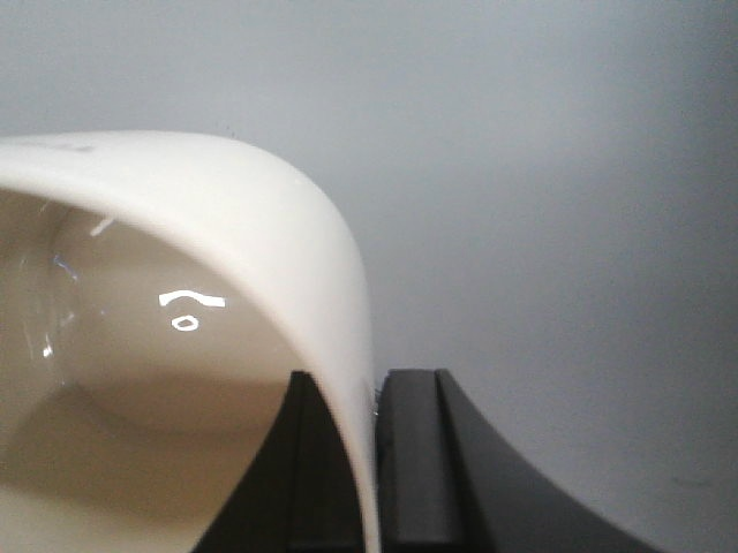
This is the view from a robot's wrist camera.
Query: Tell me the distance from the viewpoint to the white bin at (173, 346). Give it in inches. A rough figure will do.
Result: 7 in
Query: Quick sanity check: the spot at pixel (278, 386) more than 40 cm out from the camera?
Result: no
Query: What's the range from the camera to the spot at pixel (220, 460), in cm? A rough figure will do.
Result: 17 cm
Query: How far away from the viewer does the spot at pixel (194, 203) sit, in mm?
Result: 96 mm
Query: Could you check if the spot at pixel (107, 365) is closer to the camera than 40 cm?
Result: yes
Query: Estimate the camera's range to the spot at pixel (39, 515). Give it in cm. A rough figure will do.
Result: 15 cm
